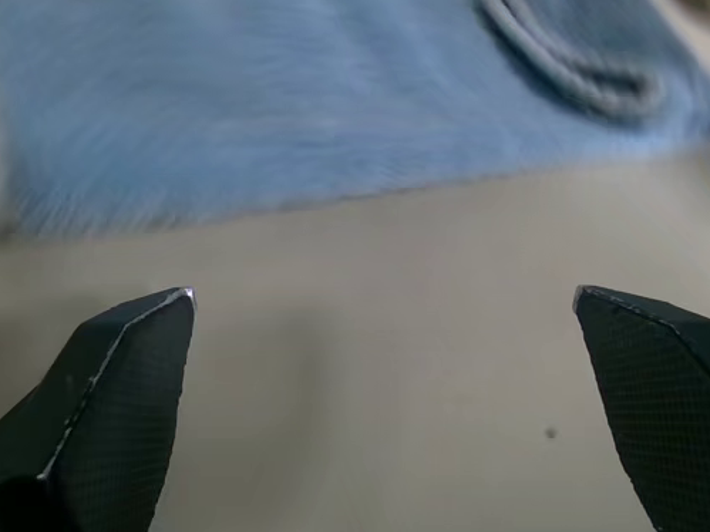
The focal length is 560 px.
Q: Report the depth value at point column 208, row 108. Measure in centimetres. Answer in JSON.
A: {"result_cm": 15.3}
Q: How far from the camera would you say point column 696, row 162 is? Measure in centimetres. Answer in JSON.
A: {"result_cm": 26.5}
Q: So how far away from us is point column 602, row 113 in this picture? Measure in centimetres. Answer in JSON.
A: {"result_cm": 24.6}
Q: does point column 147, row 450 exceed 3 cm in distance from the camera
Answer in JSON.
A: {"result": true}
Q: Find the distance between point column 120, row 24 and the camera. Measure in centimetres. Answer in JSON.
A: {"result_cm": 15.5}
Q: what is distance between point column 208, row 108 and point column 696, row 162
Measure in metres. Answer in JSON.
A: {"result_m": 0.228}
